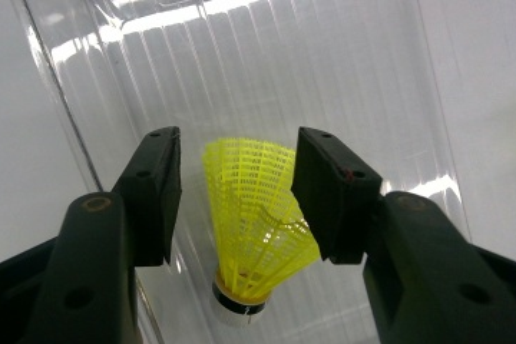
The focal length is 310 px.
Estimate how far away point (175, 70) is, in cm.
14.7
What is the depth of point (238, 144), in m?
0.15
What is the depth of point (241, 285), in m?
0.14
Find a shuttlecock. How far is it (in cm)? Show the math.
Pixel: (265, 241)
Endpoints: (256, 140), (267, 300)
Apparent size = √((267 - 256)² + (300 - 140)²) = 160 px
True size ≈ 7.5 cm
Distance = focal length × true size / apparent size = 310 × 7.5 / 160 = 14.5 cm
